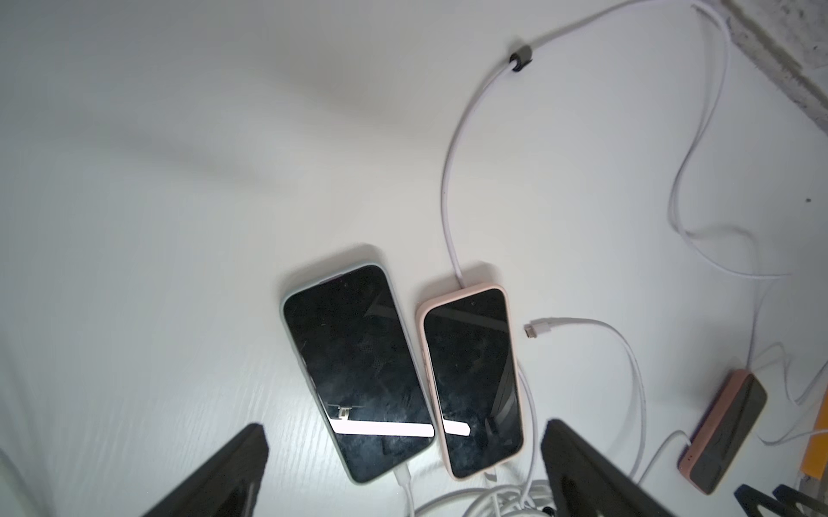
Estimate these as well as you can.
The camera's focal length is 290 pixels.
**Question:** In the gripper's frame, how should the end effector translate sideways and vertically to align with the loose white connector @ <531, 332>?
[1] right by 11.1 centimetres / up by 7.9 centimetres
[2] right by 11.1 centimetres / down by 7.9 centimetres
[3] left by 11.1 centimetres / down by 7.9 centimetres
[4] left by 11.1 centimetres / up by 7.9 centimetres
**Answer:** 2

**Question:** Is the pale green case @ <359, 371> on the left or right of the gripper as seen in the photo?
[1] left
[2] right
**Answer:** 1

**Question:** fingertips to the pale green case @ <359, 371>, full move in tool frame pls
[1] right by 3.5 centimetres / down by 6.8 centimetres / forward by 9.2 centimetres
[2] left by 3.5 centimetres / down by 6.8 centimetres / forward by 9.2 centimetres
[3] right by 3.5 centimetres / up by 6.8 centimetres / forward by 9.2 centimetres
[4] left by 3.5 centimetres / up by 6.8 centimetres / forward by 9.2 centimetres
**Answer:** 2

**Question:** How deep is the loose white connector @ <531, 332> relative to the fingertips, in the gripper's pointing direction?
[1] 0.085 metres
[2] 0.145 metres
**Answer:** 2

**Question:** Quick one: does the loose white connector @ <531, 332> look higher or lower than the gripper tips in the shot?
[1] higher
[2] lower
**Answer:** 1

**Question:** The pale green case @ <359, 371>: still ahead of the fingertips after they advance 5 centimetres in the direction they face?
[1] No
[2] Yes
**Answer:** 2

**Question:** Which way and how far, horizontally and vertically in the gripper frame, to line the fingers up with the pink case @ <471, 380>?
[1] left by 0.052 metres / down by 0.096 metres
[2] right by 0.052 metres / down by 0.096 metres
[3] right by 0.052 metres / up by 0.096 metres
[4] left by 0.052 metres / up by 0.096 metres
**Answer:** 2

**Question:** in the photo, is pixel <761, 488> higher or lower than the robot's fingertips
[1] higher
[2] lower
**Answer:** 2

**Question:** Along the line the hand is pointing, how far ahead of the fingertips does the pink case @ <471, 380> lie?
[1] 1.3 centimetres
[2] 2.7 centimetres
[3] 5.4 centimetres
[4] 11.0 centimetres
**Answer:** 4

